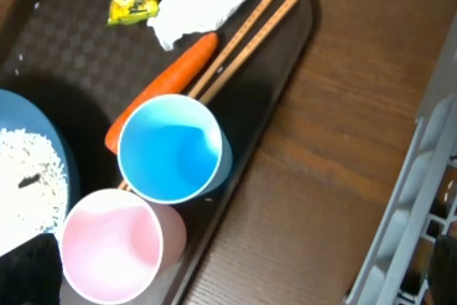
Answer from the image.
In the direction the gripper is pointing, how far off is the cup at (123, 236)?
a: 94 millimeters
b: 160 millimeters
b
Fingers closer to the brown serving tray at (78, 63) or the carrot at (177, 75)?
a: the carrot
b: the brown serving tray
a
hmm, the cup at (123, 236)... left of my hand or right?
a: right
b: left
b
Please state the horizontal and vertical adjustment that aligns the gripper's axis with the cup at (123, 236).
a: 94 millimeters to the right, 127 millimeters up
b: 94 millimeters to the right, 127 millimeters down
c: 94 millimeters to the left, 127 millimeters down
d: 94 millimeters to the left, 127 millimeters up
c
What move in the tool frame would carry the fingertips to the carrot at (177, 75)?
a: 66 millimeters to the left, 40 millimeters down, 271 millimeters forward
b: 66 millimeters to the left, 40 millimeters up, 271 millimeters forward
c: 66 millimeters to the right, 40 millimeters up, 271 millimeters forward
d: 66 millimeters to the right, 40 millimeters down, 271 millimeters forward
a
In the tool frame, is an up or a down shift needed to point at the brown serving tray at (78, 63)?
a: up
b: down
b
